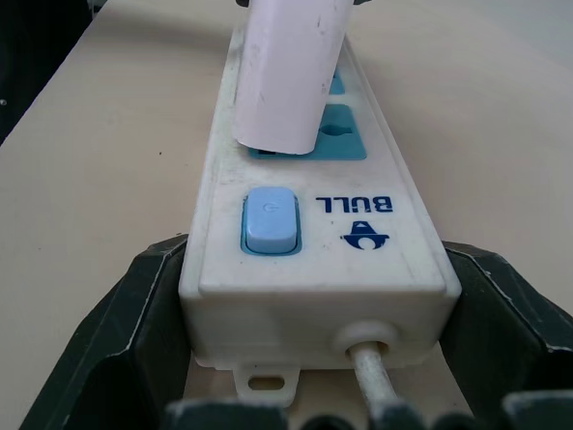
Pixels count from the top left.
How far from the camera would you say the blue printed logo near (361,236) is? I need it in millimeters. 83 millimeters
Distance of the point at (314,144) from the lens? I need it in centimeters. 10.6 centimeters
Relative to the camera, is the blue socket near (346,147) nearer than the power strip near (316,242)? No
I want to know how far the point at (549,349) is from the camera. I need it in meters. 0.059 meters
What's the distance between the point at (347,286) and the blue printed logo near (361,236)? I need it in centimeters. 1.3 centimeters
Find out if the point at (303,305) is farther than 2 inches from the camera Yes
